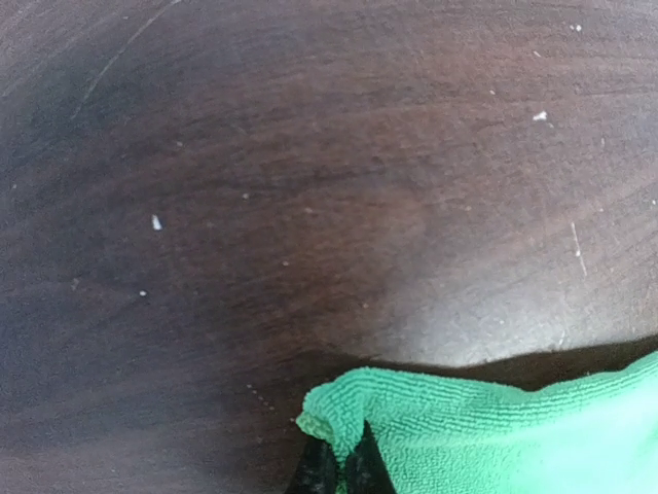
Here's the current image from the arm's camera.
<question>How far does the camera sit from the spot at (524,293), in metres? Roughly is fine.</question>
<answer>0.09 m</answer>
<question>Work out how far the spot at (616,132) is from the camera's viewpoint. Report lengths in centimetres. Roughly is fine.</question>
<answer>9 cm</answer>
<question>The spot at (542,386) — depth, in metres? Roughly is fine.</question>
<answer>0.10 m</answer>
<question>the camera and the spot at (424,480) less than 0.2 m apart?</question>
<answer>Yep</answer>
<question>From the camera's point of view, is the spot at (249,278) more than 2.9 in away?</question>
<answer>Yep</answer>
